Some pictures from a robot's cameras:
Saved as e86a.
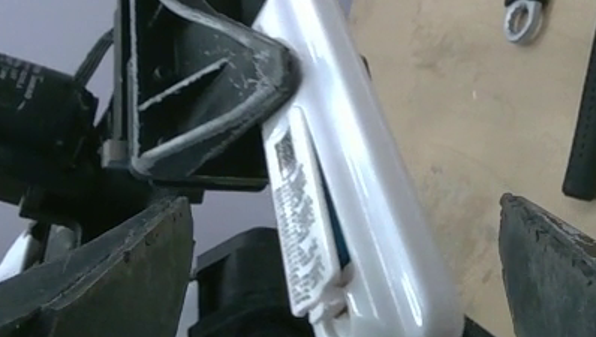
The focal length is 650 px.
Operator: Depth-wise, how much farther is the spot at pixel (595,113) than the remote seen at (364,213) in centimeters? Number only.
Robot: 16.4
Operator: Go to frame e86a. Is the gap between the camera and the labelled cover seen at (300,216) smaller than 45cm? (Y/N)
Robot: Y
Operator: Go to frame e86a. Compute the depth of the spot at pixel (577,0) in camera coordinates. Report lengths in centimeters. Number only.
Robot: 37.9
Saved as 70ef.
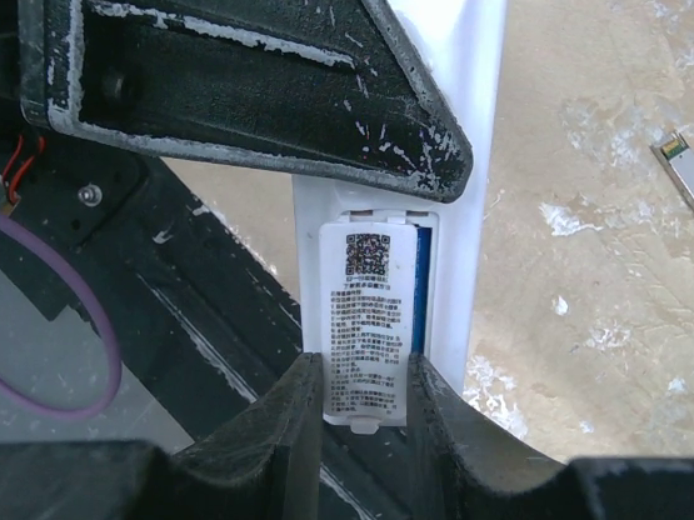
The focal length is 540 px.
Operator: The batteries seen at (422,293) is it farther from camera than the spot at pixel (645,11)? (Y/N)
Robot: N
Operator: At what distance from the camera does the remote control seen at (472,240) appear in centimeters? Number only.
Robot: 13.8
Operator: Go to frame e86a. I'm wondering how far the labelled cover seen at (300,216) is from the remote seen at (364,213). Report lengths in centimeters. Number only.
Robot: 2.3
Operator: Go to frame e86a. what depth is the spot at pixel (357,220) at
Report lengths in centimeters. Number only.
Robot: 17.0
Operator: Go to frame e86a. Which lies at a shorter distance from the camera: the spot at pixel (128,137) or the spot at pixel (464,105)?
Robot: spot at pixel (128,137)
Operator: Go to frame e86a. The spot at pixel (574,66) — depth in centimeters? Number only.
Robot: 37.3
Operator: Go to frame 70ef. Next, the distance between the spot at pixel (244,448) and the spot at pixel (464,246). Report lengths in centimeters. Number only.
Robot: 8.0
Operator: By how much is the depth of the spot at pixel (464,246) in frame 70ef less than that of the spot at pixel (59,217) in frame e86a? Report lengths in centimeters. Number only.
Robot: 21.1
